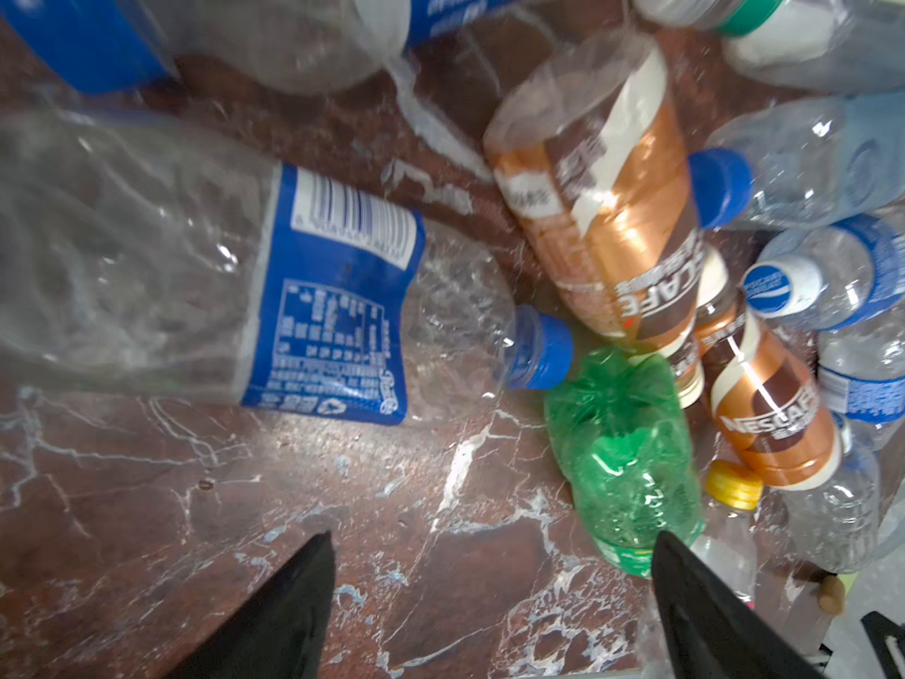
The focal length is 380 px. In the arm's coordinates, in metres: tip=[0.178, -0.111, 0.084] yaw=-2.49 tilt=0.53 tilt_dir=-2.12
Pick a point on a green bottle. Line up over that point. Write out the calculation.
Green bottle: at (621, 446)
Where the gripper would land: (398, 419)
Offset right in the picture ≈ 0.068 m
Offset up in the picture ≈ -0.002 m
Picture right, in the arm's axes = (cos(yaw), sin(yaw)) = (cos(-2.49), sin(-2.49)) = (-0.795, -0.606)
Picture up, in the arm's axes = (-sin(yaw), cos(yaw)) = (0.606, -0.795)
Move = offset right × picture right + offset up × picture up = 0.068 × (-0.795, -0.606) + (-0.002) × (0.606, -0.795) = (-0.055, -0.040) m
New position = tip + move = (0.178, -0.111) + (-0.055, -0.040) = (0.123, -0.151) m
Distance to move = √((-0.055)² + (-0.040)²) = 0.068 m
Lined up before moving (within 0.02 m)? 0.068 ≥ 0.02, so no
